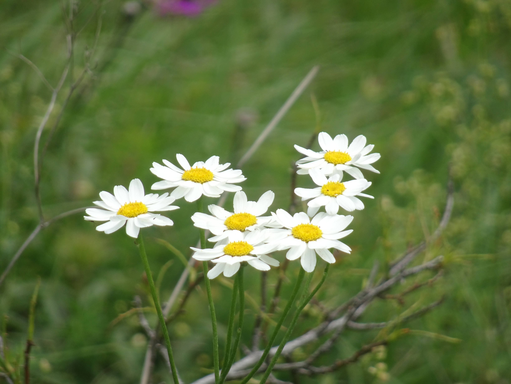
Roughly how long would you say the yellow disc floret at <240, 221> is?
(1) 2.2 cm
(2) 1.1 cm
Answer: (2) 1.1 cm
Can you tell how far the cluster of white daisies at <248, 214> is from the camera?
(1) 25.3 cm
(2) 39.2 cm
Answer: (1) 25.3 cm
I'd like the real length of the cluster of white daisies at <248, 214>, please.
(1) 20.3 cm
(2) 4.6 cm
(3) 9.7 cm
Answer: (3) 9.7 cm
